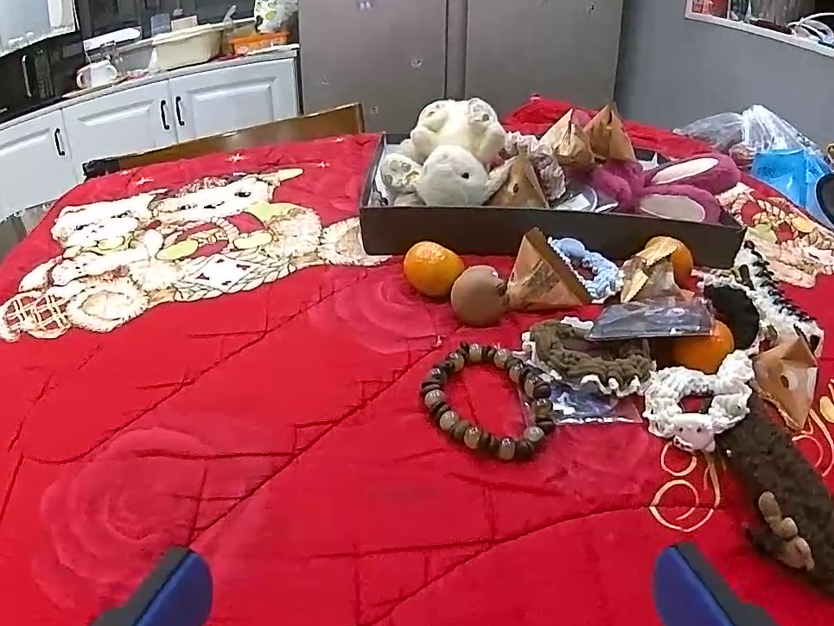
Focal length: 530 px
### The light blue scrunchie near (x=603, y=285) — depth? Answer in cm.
33.6 cm

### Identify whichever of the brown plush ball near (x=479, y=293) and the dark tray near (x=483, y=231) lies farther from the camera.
the dark tray

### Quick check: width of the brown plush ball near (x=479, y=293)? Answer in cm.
3.2 cm

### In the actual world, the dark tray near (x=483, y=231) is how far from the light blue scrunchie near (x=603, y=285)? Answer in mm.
97 mm

